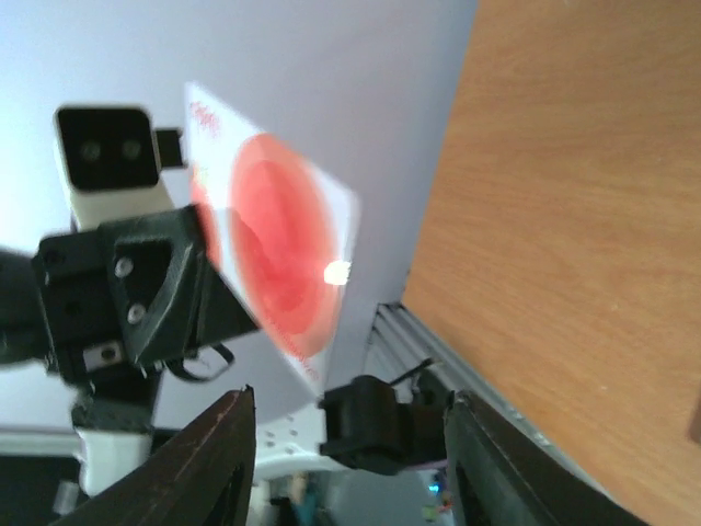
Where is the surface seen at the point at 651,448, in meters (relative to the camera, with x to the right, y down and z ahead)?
(0.200, 0.124, 0.280)

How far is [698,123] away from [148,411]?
0.423m

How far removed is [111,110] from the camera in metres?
0.209

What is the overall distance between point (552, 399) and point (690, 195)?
189 mm

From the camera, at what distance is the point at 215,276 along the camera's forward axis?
0.530 ft

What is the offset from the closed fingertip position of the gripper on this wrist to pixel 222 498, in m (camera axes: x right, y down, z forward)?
(-0.024, 0.011, -0.016)

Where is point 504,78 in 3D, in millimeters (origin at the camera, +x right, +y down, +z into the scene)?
(189, -218, 515)

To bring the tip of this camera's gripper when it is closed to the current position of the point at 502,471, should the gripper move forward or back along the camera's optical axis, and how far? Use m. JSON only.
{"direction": "back", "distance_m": 0.033}

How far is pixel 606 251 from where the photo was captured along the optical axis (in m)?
0.337

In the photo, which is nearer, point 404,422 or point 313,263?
point 313,263

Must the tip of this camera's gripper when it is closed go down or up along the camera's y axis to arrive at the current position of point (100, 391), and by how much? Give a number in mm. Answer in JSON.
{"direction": "down", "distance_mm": 53}

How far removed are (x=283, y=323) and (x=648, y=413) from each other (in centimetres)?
29.4

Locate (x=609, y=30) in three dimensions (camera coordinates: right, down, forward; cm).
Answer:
(22.8, -20.0, 37.1)

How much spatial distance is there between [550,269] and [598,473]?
16.9 centimetres

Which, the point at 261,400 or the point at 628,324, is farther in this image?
the point at 261,400

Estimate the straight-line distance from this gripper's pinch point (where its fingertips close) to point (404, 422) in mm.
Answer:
376

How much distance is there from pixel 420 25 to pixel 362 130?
7.21 inches

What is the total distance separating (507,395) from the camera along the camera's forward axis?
1.374ft

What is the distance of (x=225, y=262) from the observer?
0.136 m

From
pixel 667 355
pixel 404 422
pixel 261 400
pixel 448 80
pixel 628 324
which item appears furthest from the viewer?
pixel 261 400

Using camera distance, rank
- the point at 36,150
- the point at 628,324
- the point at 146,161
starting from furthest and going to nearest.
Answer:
the point at 36,150 → the point at 628,324 → the point at 146,161

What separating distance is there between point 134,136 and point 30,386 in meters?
0.645

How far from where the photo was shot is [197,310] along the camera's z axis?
171 mm

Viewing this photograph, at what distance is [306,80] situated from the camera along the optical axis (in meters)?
0.647

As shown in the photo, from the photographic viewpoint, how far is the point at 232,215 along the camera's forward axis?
0.122 meters

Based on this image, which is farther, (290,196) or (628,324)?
(628,324)

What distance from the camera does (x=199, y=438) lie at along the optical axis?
7.0cm
